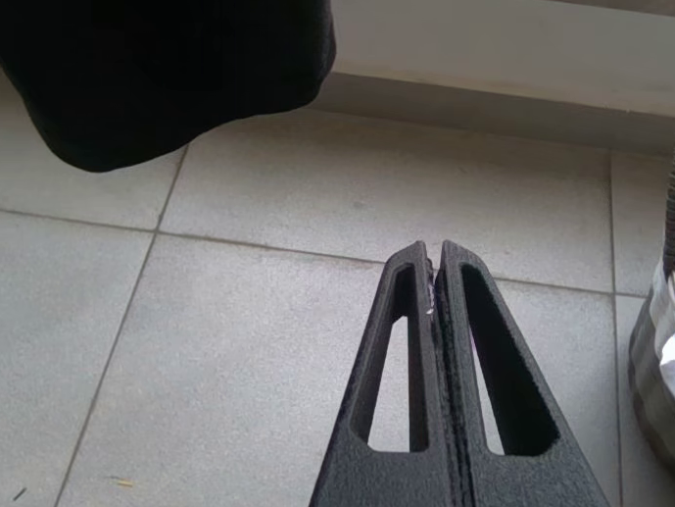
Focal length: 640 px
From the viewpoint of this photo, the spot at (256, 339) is 781 mm away.
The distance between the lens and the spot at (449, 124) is 937 mm.
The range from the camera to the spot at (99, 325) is 798 mm.
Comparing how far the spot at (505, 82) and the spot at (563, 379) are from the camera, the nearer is the spot at (563, 379).
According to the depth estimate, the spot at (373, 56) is 862 mm from the camera.
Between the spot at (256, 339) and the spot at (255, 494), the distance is 183 mm.
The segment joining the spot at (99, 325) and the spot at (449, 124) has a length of 550 mm.
